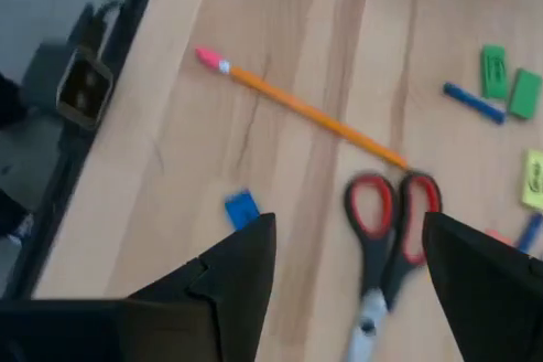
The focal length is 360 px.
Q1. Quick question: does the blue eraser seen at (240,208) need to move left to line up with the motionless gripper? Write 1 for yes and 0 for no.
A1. 0

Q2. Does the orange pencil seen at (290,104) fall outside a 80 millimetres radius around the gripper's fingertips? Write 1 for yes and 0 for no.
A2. 1

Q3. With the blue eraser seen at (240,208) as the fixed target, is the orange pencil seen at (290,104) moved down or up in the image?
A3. Down.

